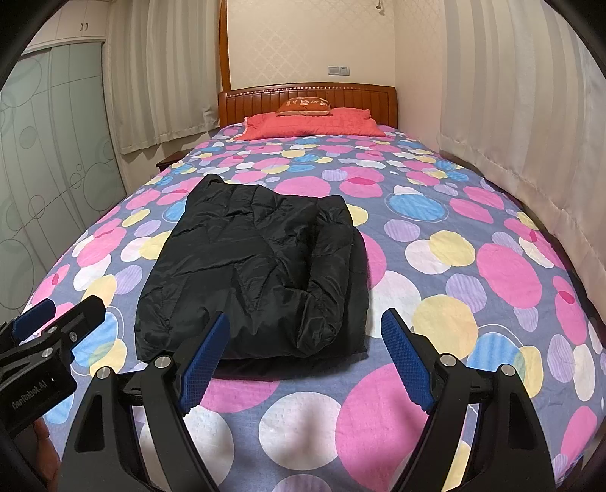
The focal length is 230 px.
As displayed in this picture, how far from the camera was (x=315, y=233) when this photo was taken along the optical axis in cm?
29.0

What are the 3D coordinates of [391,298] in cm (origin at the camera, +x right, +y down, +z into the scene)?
(11.9, 6.1, 30.5)

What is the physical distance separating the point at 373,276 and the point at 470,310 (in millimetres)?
163

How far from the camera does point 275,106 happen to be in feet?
5.148

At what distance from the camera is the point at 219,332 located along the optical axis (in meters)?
0.097

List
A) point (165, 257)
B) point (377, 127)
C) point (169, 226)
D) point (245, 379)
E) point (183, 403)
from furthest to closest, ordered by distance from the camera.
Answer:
point (377, 127) > point (169, 226) > point (165, 257) > point (245, 379) > point (183, 403)

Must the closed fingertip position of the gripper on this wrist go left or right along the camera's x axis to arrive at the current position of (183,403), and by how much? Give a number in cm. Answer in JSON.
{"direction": "left", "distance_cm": 4.1}

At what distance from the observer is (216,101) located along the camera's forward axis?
1.525 metres

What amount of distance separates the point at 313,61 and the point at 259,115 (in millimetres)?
651

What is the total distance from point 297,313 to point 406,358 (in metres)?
0.125

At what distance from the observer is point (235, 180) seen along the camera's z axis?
71.0 centimetres

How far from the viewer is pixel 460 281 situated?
316mm

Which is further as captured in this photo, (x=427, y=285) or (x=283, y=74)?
(x=283, y=74)

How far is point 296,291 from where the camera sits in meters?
0.208

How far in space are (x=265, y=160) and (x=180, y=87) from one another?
4.792 feet

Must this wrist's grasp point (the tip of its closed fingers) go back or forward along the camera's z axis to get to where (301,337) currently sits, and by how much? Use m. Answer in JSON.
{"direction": "forward", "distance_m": 0.060}

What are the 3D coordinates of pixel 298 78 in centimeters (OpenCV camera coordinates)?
(-6.4, -140.7, 147.7)

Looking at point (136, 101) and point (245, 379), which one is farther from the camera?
point (136, 101)

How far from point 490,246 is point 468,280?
0.140m

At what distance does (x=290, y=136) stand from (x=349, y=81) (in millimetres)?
821

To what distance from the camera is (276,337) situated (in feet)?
0.600

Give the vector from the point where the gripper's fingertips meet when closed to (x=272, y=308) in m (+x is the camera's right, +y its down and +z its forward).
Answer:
(-0.030, 0.008, 0.061)

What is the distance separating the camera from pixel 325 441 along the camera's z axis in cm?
16.3

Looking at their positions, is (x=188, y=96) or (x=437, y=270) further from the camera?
(x=188, y=96)

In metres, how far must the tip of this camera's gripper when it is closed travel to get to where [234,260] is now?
0.124

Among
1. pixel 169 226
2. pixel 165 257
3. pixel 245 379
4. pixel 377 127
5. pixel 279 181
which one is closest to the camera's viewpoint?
pixel 245 379

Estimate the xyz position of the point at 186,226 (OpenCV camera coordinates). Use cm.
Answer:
(-17.1, -4.0, 30.2)
